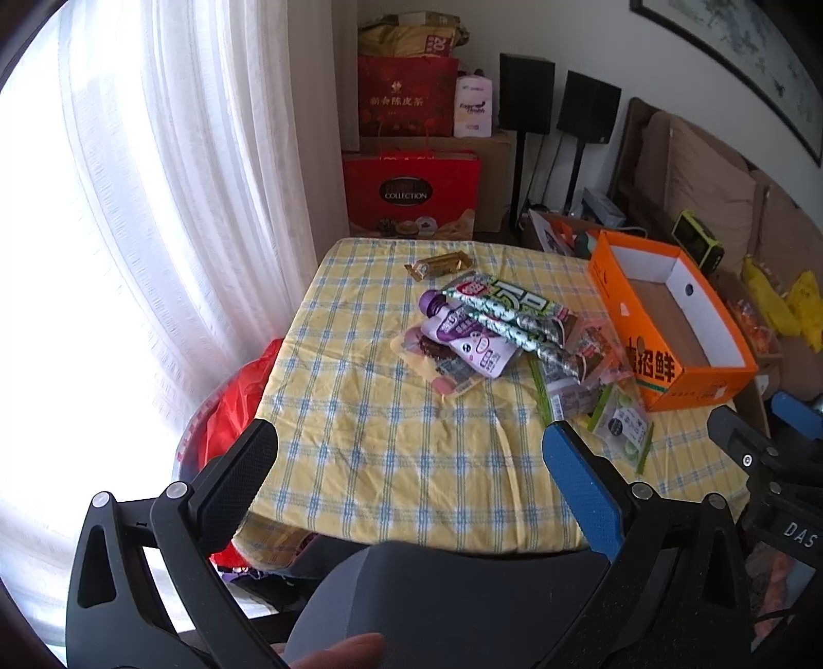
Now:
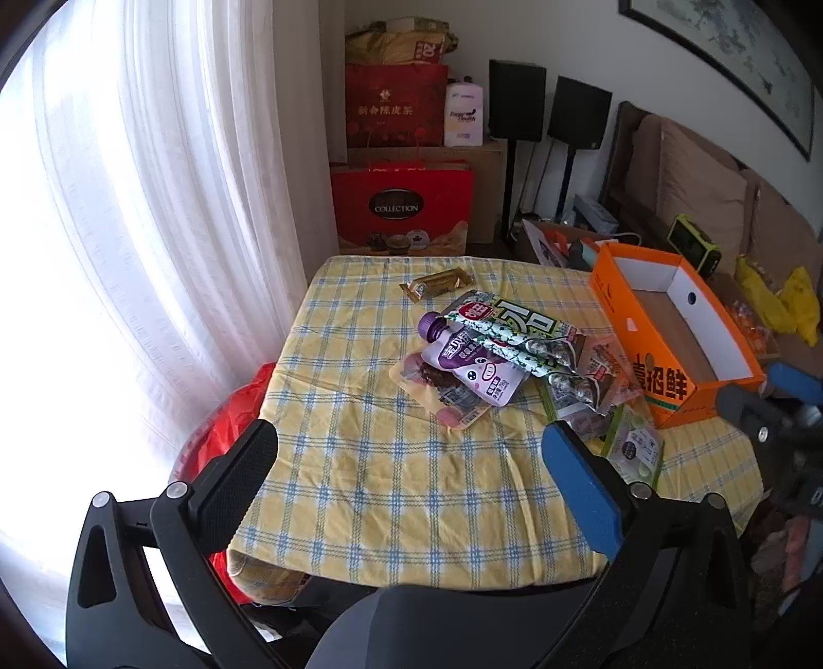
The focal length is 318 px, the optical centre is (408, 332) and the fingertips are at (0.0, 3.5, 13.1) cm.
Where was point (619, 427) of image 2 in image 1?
[607, 404]
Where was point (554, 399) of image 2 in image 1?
[544, 374]
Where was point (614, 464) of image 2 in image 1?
[600, 439]
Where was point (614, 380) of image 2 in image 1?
[603, 359]
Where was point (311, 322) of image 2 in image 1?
[320, 298]
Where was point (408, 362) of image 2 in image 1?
[408, 335]
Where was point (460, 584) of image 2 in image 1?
[445, 544]
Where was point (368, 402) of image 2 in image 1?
[369, 370]
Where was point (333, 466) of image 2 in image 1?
[333, 427]
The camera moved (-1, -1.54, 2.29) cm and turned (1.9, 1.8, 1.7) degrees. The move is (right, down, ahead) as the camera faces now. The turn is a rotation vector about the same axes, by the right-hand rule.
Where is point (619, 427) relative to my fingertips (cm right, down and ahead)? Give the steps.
Match in image 1: (607, 404)
Lens distortion: too large to triangulate
Depth ≈ 23.5 cm
Right of the camera ≈ 19.3 cm
Down from the camera ≈ 8.7 cm
From the fingertips = (right, down, depth) - fingertips = (19.3, 8.7, 23.5) - (0.0, 3.5, 13.1) = (19.3, 5.2, 10.4) cm
Is that point where the fingertips would close? no
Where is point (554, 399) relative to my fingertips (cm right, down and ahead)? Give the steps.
Match in image 1: (544, 374)
Lens distortion: too large to triangulate
Depth ≈ 25.9 cm
Right of the camera ≈ 13.1 cm
Down from the camera ≈ 6.0 cm
From the fingertips = (right, down, depth) - fingertips = (13.1, 6.0, 25.9) - (0.0, 3.5, 13.1) = (13.1, 2.5, 12.8) cm
Is that point where the fingertips would close? no
